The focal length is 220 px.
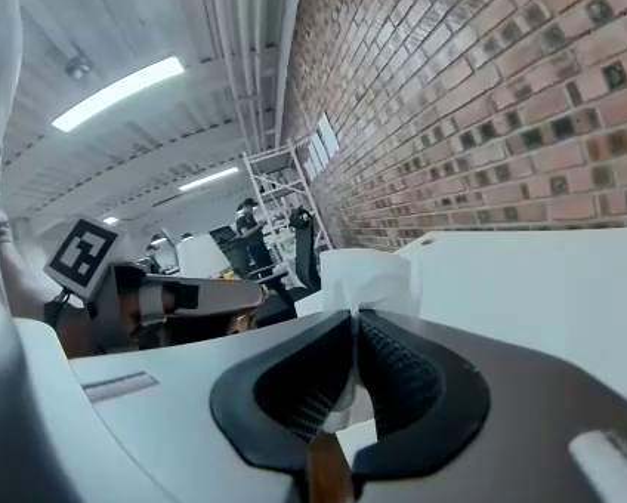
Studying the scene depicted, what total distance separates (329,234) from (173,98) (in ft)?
8.367

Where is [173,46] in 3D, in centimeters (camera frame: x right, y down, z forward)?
(-149.3, -185.1, 147.0)

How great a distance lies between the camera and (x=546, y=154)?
293 millimetres

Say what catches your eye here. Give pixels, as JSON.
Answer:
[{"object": "table", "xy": [561, 287]}, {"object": "tissue", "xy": [361, 277]}]

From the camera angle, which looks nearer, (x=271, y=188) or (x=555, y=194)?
(x=555, y=194)

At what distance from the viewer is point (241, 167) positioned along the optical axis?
3.899 m

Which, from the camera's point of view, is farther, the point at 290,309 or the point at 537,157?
the point at 290,309

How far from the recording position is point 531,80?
0.233 metres

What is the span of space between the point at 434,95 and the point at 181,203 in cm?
460.2

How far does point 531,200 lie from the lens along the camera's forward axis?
1.252 feet

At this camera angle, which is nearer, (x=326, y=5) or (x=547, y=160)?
(x=547, y=160)

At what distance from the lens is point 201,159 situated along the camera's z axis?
11.787ft

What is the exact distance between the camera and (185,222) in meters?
4.132

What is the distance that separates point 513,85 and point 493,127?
0.412 ft

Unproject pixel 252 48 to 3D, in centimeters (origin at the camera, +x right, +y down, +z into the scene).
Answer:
(-70.8, -192.5, 162.1)

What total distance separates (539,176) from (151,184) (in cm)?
517.4

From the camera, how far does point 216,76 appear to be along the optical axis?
2.028m

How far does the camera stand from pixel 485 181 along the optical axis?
49.2 centimetres
